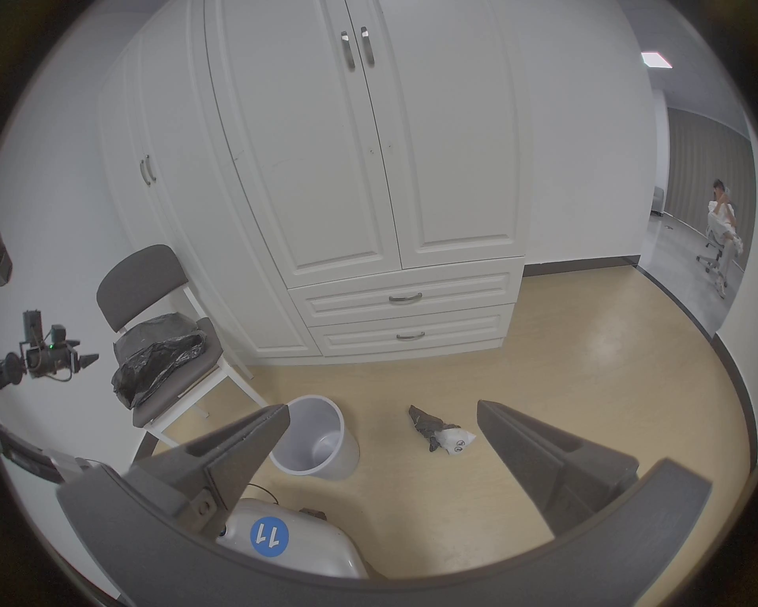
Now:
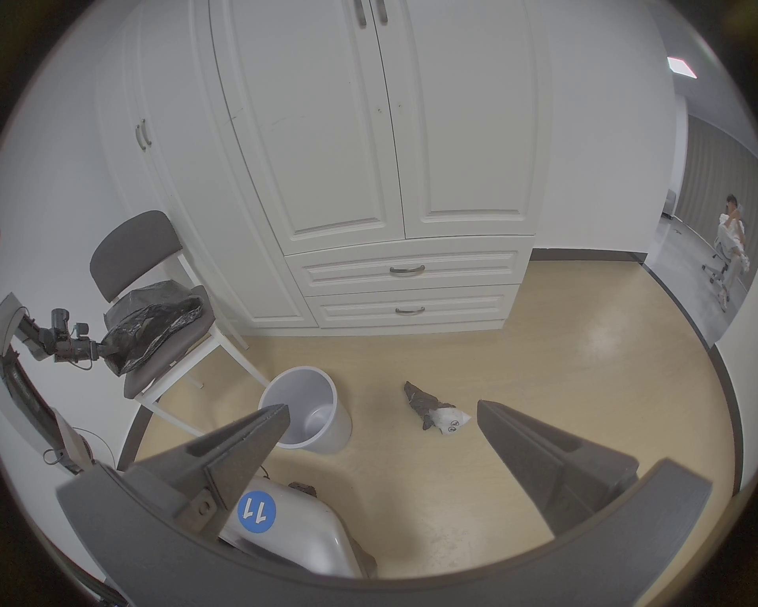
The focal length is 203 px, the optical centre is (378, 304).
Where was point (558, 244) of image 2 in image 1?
[551, 257]
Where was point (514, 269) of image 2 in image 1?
[508, 290]
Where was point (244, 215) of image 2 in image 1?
[248, 251]
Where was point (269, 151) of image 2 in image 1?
[271, 192]
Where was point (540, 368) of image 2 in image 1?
[541, 382]
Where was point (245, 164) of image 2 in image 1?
[248, 204]
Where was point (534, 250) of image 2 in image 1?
[527, 267]
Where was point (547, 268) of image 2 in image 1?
[542, 283]
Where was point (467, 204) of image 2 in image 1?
[458, 233]
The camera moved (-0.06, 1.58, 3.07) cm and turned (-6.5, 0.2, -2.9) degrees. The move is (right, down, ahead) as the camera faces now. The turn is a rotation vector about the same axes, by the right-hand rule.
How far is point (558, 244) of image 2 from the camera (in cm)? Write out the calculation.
Same point in image 1: (551, 257)
Lens distortion: too large to triangulate
Depth by eye ≈ 101.6 cm
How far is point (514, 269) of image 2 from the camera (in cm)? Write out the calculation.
Same point in image 1: (508, 290)
Lens distortion: too large to triangulate
Depth by eye ≈ 58.8 cm
